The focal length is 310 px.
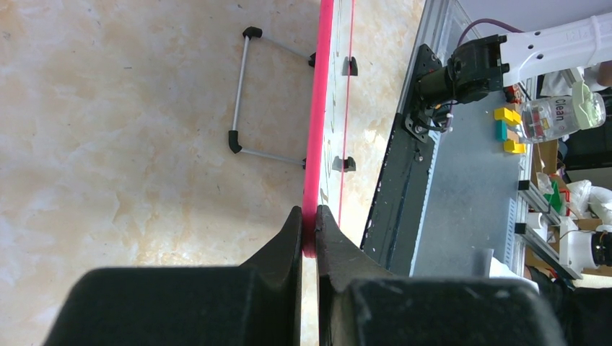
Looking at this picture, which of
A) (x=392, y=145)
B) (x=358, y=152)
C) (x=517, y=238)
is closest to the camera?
(x=358, y=152)

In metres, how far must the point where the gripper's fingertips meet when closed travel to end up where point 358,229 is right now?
0.326

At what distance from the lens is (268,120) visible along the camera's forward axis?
1.256 ft

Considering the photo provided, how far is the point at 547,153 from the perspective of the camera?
2367 millimetres

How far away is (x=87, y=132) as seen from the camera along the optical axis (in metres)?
0.270

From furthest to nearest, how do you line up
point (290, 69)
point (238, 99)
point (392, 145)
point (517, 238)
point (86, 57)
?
point (517, 238)
point (392, 145)
point (290, 69)
point (238, 99)
point (86, 57)

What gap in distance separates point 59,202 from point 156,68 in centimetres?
15.0

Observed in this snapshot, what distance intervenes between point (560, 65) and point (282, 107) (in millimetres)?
393

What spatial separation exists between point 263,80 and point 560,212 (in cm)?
106.8

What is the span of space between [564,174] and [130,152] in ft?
16.054

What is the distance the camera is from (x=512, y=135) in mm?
817

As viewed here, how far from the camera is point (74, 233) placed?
25.7 centimetres

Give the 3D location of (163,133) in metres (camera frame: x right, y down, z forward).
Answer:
(-0.147, -0.039, 0.308)

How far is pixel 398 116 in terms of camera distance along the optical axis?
1.799 feet

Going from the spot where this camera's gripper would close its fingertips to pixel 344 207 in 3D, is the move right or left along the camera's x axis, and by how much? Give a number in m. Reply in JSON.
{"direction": "right", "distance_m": 0.048}

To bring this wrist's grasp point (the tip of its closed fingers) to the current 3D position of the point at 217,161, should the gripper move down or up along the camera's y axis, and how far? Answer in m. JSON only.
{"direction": "up", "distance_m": 0.032}

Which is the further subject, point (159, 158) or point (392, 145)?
point (392, 145)

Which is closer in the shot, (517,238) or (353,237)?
(353,237)

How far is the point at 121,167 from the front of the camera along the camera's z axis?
0.283m

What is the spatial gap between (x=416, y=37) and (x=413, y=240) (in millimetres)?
396

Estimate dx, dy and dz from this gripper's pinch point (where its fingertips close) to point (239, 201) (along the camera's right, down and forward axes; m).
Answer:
(-0.081, 0.012, 0.200)

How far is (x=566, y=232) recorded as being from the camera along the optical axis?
933mm

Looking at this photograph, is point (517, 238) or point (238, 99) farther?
point (517, 238)

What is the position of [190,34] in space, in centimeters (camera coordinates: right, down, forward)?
(-13.1, -14.9, 33.5)

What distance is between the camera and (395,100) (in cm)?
55.2

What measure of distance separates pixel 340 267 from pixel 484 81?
19.54 inches

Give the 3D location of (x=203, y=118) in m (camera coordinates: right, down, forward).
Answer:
(-0.115, -0.059, 0.335)
